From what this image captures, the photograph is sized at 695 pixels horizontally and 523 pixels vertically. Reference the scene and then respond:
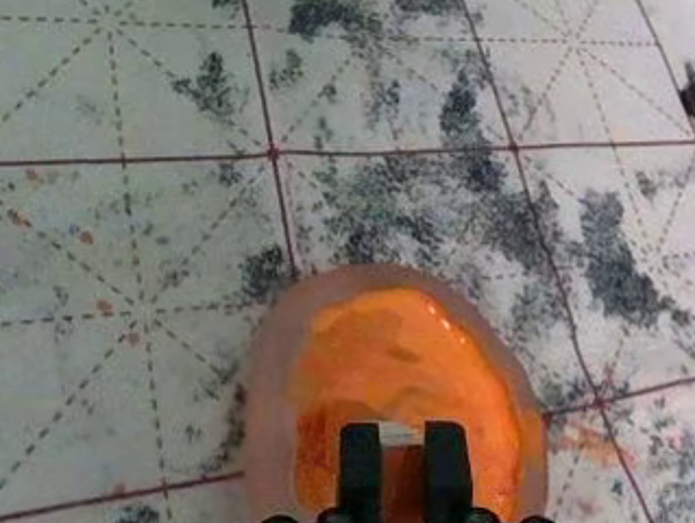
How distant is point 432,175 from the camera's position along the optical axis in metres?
0.309

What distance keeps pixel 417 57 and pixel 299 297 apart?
0.121m

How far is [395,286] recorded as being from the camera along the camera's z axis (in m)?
0.269

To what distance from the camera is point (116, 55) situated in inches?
10.99

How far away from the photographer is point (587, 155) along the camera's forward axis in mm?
340

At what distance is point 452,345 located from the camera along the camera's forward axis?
268 mm

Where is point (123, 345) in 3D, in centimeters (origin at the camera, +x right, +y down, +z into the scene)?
(-6.3, 2.3, 24.7)

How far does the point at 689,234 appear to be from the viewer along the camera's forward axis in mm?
343

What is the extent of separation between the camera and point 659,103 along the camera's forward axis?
0.367 metres

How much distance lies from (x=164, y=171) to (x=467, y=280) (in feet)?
0.357

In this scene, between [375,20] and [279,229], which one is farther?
[375,20]

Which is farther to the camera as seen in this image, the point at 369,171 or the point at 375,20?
the point at 375,20

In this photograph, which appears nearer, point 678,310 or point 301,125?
point 301,125

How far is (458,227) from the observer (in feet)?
1.001

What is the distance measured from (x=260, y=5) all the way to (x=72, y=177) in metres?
0.098

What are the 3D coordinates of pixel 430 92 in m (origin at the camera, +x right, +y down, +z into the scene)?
(0.032, -0.065, 0.323)

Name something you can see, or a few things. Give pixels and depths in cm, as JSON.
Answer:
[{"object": "small block", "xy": [406, 502], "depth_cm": 15.6}, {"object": "dish", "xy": [312, 325], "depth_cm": 25.5}]

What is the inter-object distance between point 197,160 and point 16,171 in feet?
0.180
